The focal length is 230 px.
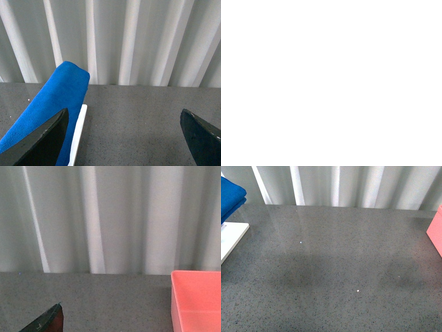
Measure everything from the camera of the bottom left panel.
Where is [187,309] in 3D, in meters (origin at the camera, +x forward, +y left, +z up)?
(0.500, -0.175, -0.139)

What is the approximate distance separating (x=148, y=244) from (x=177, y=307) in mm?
282

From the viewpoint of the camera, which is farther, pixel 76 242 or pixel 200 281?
pixel 76 242

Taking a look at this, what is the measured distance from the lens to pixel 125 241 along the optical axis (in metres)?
0.65

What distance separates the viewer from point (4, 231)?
66.8 cm

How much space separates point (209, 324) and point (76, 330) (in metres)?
0.28

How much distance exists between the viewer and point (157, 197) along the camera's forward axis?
0.56m

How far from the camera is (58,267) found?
0.69m

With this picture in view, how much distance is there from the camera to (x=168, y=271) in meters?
0.66

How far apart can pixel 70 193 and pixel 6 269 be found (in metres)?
0.31

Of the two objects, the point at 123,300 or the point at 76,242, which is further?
the point at 76,242

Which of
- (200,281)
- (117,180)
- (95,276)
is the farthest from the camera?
(95,276)

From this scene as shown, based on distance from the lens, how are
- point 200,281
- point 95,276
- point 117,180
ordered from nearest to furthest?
point 200,281 < point 117,180 < point 95,276

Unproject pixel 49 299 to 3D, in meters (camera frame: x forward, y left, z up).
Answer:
(0.576, 0.149, -0.125)

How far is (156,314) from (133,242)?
0.767 feet

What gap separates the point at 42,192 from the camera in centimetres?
57.6

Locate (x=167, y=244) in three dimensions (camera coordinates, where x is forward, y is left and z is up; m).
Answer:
(0.615, -0.156, 0.013)

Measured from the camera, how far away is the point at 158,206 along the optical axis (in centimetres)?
57.1

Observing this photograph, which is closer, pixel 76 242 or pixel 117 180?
pixel 117 180

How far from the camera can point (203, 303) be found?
488mm

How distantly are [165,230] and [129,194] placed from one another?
13.2 cm

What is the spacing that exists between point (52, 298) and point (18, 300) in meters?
0.08

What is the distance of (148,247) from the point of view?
64.1 cm
